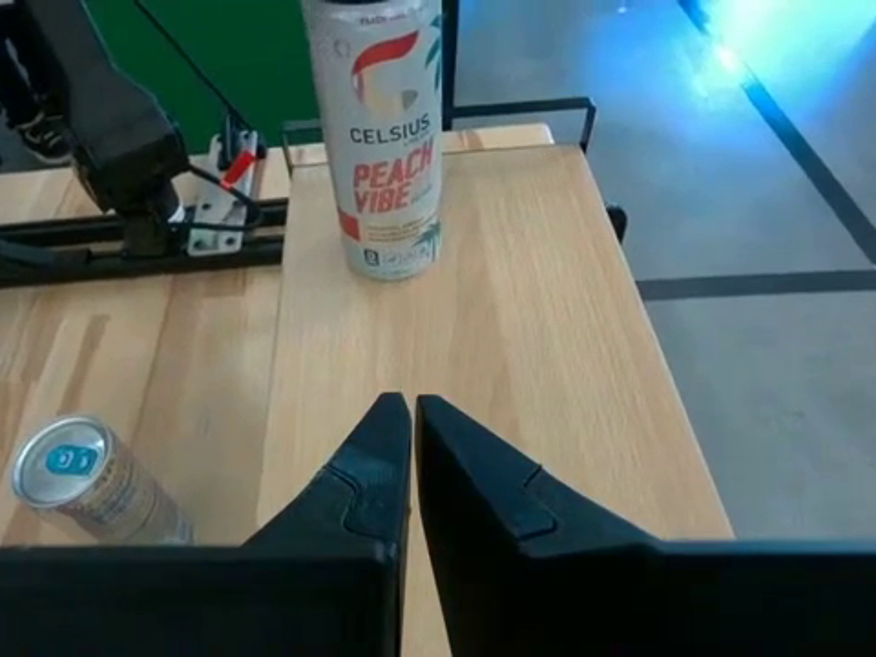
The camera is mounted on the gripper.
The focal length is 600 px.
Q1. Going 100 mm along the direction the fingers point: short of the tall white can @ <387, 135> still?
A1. yes

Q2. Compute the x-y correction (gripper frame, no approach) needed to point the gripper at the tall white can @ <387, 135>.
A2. 1 mm left; 40 mm up

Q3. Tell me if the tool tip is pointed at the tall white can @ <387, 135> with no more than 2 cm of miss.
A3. no

